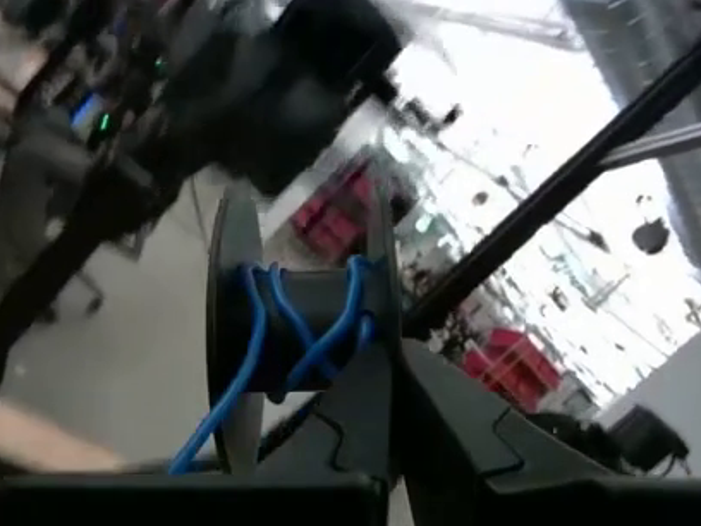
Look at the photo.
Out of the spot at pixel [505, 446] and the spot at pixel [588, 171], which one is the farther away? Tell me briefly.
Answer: My answer is the spot at pixel [588, 171].
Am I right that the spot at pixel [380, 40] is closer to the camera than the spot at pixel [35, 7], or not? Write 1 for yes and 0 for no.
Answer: 1
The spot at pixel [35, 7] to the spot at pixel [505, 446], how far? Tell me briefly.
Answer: Around 3.367 m, point to point.
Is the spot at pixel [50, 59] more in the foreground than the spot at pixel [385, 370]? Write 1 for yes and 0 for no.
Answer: 0
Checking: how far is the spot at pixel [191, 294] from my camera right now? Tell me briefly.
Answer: Somewhere near 3.934 m.
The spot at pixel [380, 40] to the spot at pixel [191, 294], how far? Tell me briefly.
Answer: Approximately 3.842 m.
